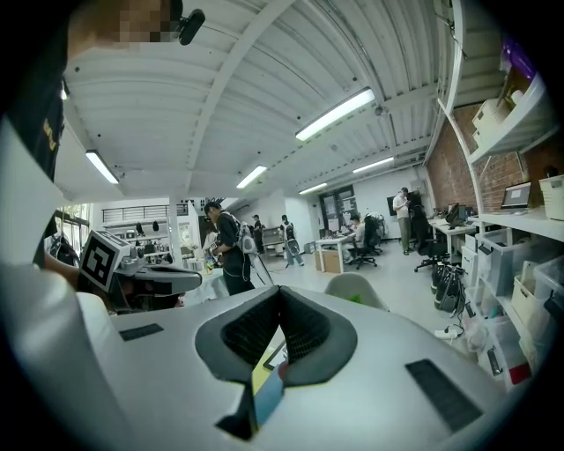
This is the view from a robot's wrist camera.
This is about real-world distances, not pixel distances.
Operator: So how far is the spot at column 239, row 108 from the spot at column 322, row 147? Use a full sentence.
Robot: Going straight from the spot at column 239, row 108 to the spot at column 322, row 147 covers 1.99 meters.
Operator: In this picture, how far from the camera is the spot at column 300, row 179? Use a full sentence.
Robot: The spot at column 300, row 179 lies at roughly 4.87 meters from the camera.
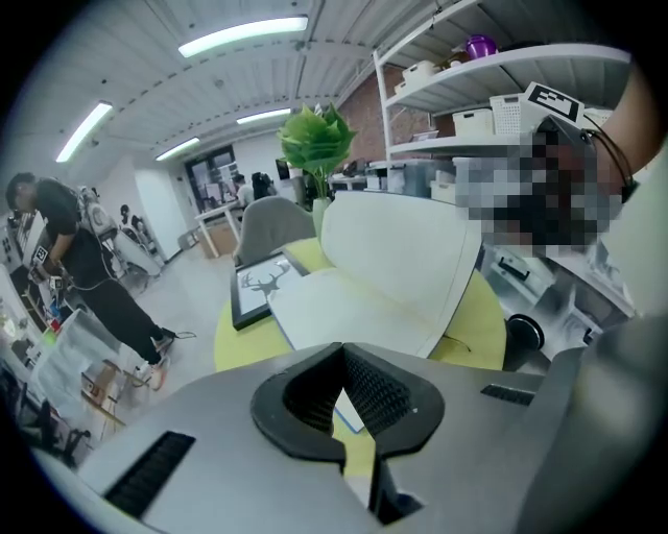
Operator: So how far is the spot at column 372, row 128 from the spot at column 354, row 150? Use a full sentence.
Robot: Going straight from the spot at column 372, row 128 to the spot at column 354, row 150 covers 0.90 meters.
Operator: In this picture, how far from the camera is the spot at column 344, row 181? Use a full sentence.
Robot: The spot at column 344, row 181 lies at roughly 2.50 meters from the camera.
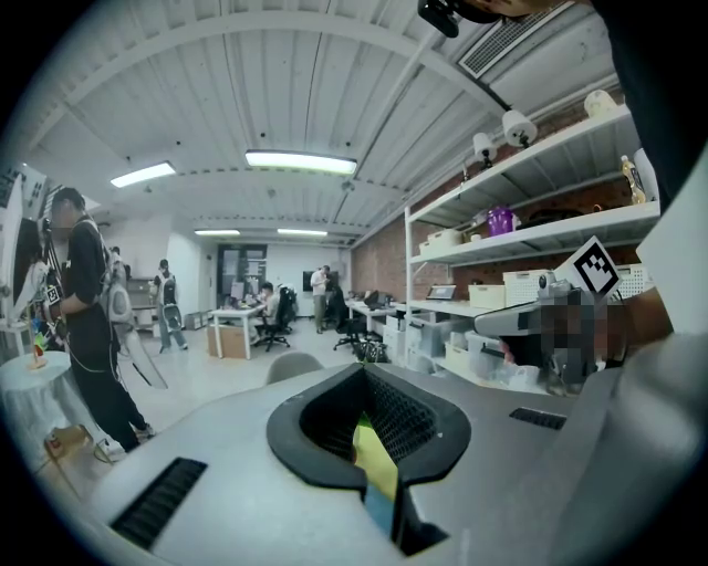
Operator: So how far is the spot at column 219, row 278 from the spot at column 310, row 218? Use a full sentence.
Robot: Going straight from the spot at column 219, row 278 to the spot at column 310, row 218 covers 4.09 meters.
Operator: In this picture, how far from the camera is the spot at column 245, row 215? Use a full sentence.
Robot: The spot at column 245, row 215 lies at roughly 3.64 meters from the camera.
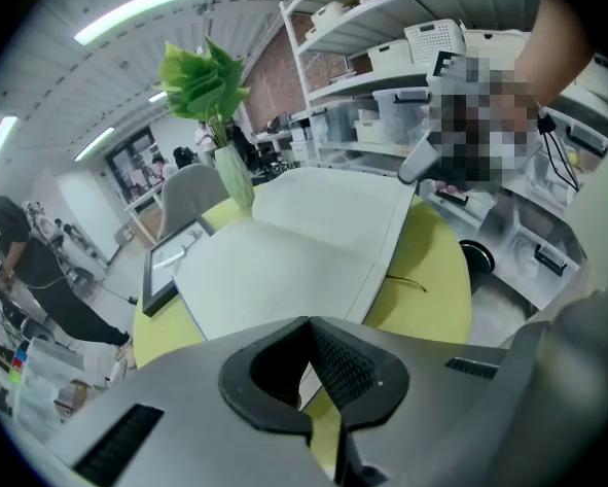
Operator: So how far is the spot at column 217, row 327 from the spot at column 312, row 128? Use a full sentence.
Robot: Going straight from the spot at column 217, row 327 to the spot at column 312, row 128 covers 1.54 meters.
Operator: In this picture, how far from the camera is the spot at column 284, row 118? Use a full sentence.
Robot: The spot at column 284, row 118 lies at roughly 2.25 meters from the camera.
